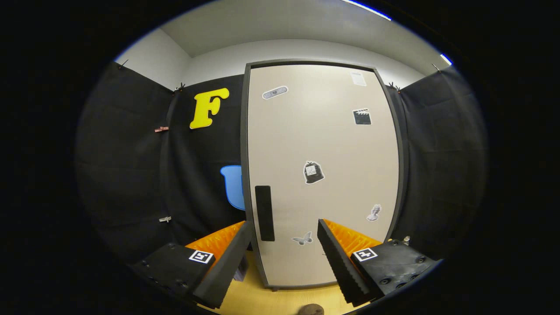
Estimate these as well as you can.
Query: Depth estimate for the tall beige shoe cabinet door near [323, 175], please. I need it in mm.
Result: Approx. 282 millimeters.
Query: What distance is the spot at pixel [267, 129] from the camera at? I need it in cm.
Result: Approx. 29.2 centimeters.
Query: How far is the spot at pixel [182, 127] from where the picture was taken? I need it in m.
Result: Approx. 0.720 meters.
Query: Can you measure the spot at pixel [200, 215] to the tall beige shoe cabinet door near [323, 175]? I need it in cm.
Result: Approx. 80.7 centimeters.
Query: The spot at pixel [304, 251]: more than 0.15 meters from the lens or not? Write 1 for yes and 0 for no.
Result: 1
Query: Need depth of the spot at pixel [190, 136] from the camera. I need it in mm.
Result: Approx. 725 millimeters.
